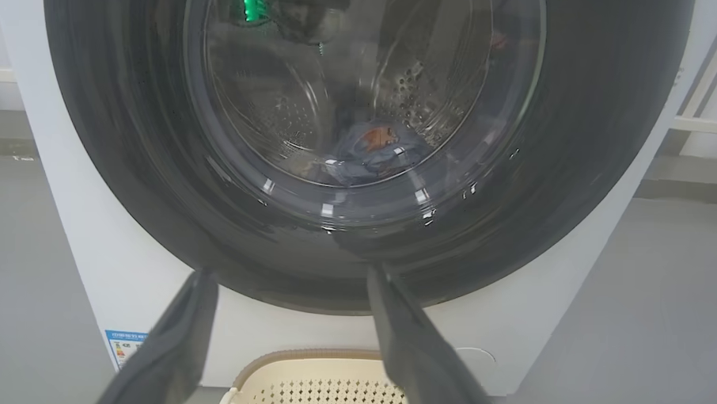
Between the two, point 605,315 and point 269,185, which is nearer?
point 269,185

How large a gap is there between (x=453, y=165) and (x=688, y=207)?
1374 mm

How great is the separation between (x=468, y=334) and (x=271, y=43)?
41.1cm

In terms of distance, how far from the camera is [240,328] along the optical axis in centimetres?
46.1

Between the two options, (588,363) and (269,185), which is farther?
(588,363)

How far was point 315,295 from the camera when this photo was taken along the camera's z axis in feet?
1.331

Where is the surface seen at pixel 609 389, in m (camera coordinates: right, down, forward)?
(0.420, 0.314, 0.664)

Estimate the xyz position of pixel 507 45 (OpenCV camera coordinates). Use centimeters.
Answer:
(12.5, -13.2, 35.3)

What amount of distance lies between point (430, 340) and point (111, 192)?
1.257ft

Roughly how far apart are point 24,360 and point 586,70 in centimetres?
81.6

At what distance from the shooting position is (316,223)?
15.88 inches

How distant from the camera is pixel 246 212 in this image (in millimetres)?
372

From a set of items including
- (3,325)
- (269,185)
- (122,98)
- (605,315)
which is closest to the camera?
(122,98)

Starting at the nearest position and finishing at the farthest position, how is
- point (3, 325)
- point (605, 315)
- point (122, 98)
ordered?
point (122, 98)
point (3, 325)
point (605, 315)

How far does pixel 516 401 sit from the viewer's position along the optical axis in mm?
615

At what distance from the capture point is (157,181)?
0.331 metres

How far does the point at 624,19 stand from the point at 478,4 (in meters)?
0.105

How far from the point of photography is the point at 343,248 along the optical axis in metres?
0.401

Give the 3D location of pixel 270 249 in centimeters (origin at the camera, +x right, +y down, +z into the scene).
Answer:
(-8.9, 4.8, 38.2)

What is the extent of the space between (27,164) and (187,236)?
1.059m

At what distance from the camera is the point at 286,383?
1.536ft

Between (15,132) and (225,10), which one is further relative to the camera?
(15,132)

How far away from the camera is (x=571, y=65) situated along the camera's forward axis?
1.098 feet
